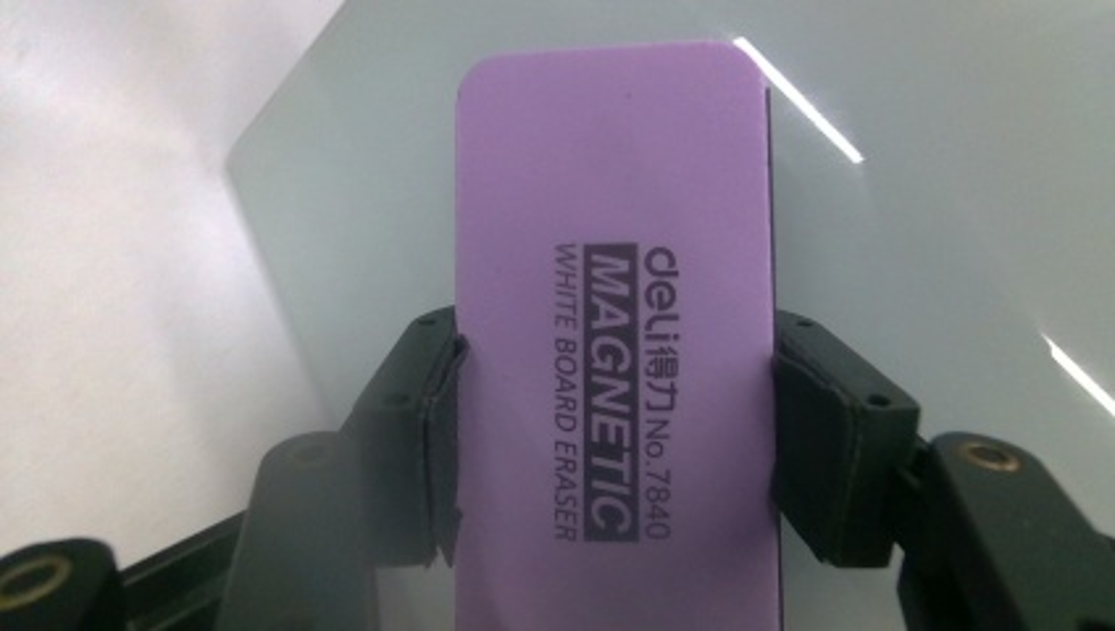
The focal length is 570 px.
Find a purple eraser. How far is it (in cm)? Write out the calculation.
Position in the image: (616, 306)
Edges: (469, 336), (771, 336)
Span in the image = 771 - 469 = 302 px
Actual span: about 4.4 cm
Depth = focal length * actual span / span in the image = 570 * 4.4 / 302 = 8.3 cm
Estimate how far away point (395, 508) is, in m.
0.072
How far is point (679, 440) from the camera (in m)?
0.082
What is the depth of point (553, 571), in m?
0.085
